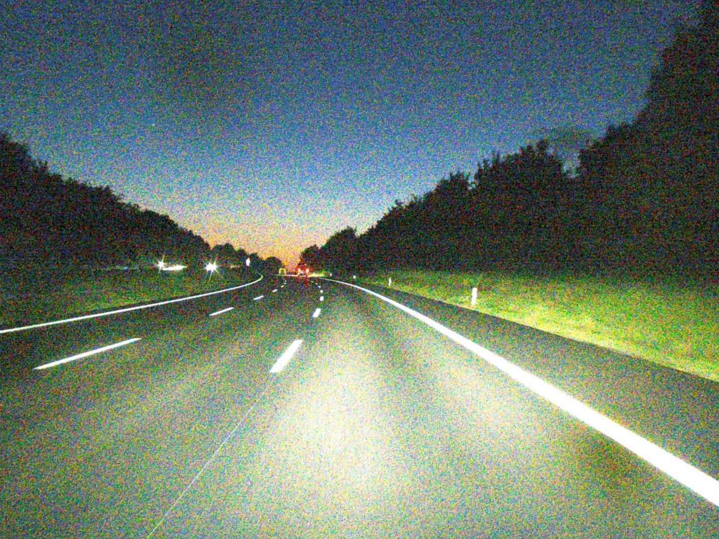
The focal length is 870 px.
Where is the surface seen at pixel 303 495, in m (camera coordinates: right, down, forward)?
(-0.39, 1.51, 6.14)

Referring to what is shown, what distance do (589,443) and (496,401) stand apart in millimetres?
2667

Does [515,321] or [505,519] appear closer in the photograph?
[505,519]

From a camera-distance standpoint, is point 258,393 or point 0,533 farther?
point 258,393

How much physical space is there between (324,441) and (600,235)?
1017 inches

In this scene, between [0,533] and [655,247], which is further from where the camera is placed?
[655,247]

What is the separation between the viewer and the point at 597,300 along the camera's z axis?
29.1m

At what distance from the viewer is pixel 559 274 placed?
37.9 m

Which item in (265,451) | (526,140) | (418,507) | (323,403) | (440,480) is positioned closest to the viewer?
(418,507)

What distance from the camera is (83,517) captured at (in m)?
5.54

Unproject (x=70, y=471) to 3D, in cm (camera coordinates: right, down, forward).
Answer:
(-227, 151, 692)

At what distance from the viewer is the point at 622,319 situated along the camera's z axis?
24732 millimetres

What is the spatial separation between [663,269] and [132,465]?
22149 mm

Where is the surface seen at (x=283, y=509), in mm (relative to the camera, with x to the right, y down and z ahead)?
(-504, 1513, 5786)

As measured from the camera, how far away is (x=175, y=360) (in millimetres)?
15679

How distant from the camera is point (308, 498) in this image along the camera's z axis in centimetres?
612

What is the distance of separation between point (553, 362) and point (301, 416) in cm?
710

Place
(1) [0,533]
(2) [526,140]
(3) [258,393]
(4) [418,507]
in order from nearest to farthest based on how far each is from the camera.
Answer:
(1) [0,533] → (4) [418,507] → (3) [258,393] → (2) [526,140]

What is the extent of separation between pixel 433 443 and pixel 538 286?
2848 centimetres

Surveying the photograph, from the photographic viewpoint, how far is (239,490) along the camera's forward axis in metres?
6.33

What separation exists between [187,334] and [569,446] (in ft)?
51.2

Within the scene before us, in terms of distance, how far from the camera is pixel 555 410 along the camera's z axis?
1018cm

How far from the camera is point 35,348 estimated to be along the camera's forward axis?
58.3ft
